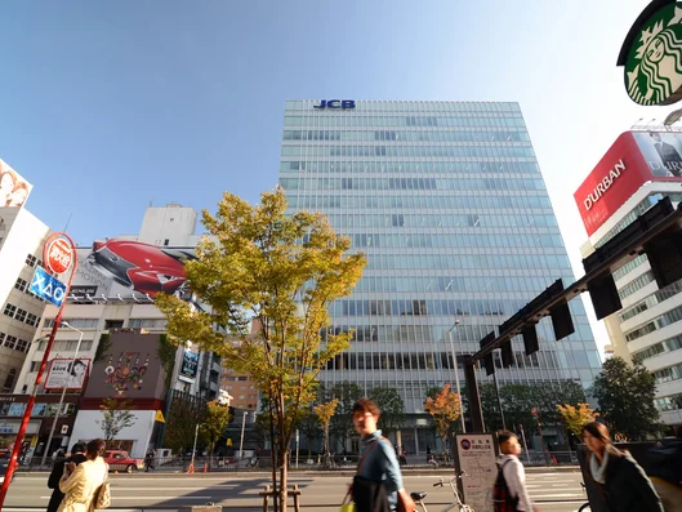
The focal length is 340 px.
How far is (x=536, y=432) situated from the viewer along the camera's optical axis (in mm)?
42180

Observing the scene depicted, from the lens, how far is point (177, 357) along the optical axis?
1784 inches

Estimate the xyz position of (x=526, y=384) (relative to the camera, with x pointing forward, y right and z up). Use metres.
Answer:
(43.74, 24.23, -16.77)

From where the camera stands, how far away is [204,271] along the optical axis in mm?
9641

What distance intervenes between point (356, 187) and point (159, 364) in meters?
40.7

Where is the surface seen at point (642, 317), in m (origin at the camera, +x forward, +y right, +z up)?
(50.53, 45.69, -9.32)

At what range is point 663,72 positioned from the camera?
14.5ft

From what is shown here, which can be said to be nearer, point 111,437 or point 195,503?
point 195,503

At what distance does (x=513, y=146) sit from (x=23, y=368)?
86.4 meters

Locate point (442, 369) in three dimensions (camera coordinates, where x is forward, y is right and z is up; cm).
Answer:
(4673, 1416, -1571)

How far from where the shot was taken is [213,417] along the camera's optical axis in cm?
4212

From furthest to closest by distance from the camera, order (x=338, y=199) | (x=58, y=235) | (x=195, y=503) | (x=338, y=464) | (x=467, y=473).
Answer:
(x=338, y=199), (x=338, y=464), (x=195, y=503), (x=58, y=235), (x=467, y=473)

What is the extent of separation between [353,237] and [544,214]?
3361cm

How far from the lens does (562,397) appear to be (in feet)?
133

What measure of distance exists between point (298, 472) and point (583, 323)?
4590 centimetres

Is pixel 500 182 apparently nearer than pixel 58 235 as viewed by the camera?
No

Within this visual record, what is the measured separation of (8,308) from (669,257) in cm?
7090

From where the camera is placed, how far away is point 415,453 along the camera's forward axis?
44.0 meters

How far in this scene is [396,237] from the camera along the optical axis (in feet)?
184

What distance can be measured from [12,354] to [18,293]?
899 cm

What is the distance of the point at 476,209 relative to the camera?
58.5 metres

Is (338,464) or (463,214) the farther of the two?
(463,214)

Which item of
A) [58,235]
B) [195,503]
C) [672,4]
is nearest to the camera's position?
[672,4]
